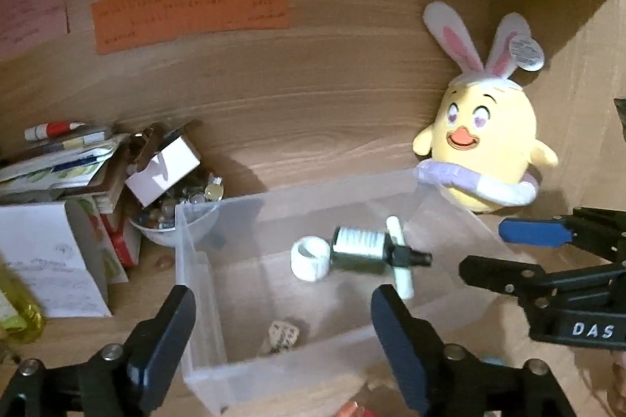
### Determine whether the white tape roll at 310,251 is narrower than 17 millimetres.
No

### camera to the yellow chick plush distance pls
Measure in mm. A rough figure will do. Number only.
298

### what is distance between the bottle at 355,249 and the yellow chick plush at 482,144
Measure in mm. A rough figure will do. Number only.
200

### What's the range from the camera to the white tape roll at 310,251? Measure in mm. A rough figure will do. Number only.
297

### How far back from the lens is the bottle at 355,249? Measure in mm. A rough figure will do. Number only.
264

